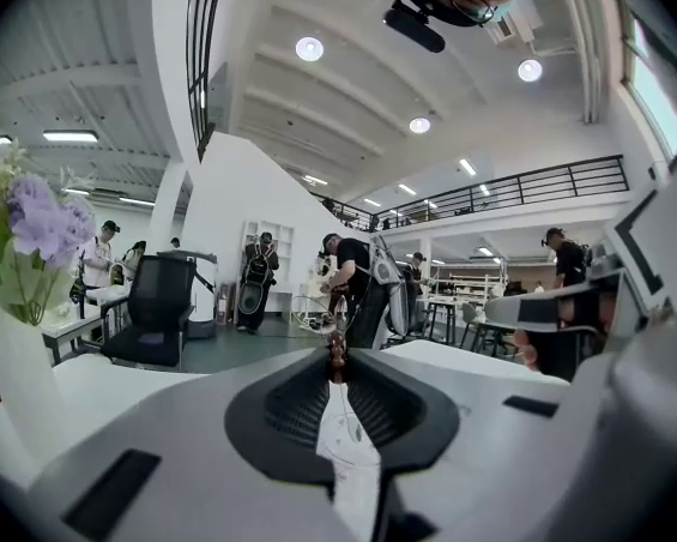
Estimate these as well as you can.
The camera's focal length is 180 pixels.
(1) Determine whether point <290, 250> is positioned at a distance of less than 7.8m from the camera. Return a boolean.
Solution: True
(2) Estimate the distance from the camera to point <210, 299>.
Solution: 2.12m.
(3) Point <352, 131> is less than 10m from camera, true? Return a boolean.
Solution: True
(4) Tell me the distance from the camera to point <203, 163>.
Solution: 2.91m.
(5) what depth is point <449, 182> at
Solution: 6.72m.
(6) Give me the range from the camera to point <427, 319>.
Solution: 2.48m.
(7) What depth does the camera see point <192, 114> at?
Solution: 1.90m.
